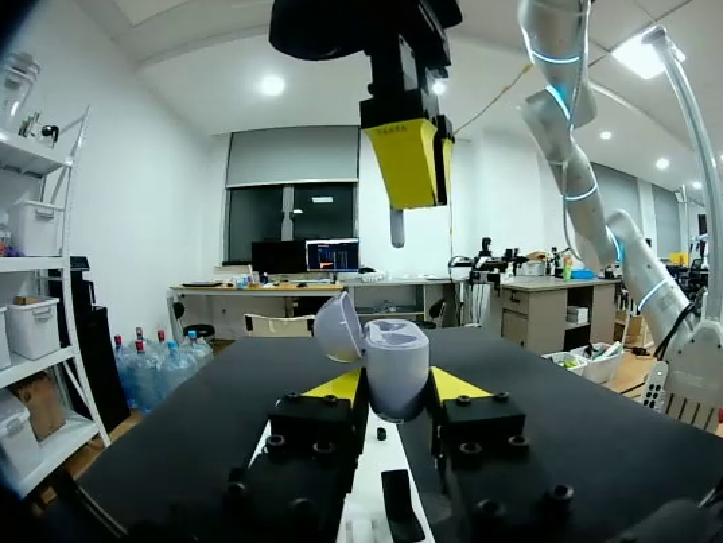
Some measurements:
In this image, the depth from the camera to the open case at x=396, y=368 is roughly 10.4 centimeters.
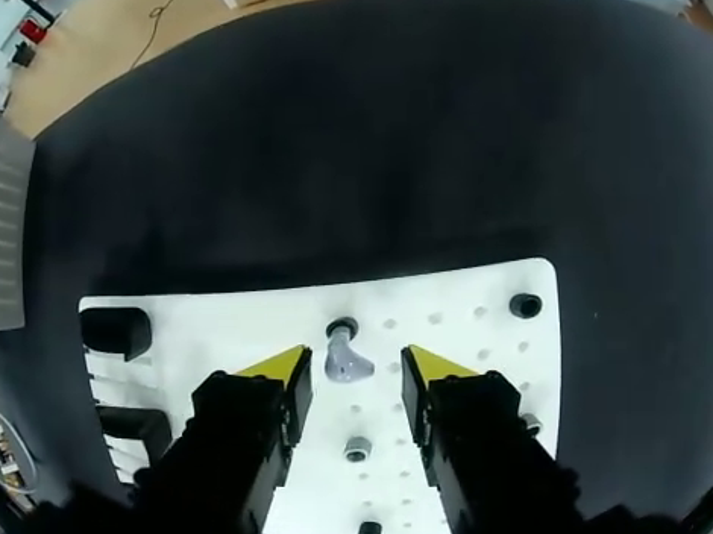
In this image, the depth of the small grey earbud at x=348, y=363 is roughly 10.6 centimeters.
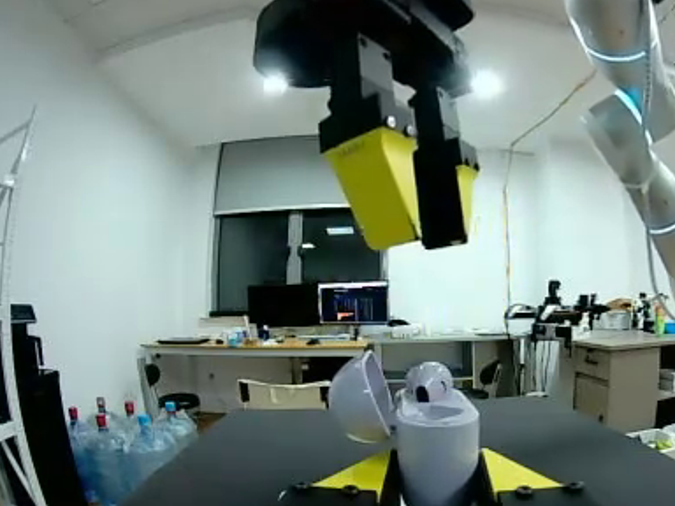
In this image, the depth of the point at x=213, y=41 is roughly 190.9 centimeters.
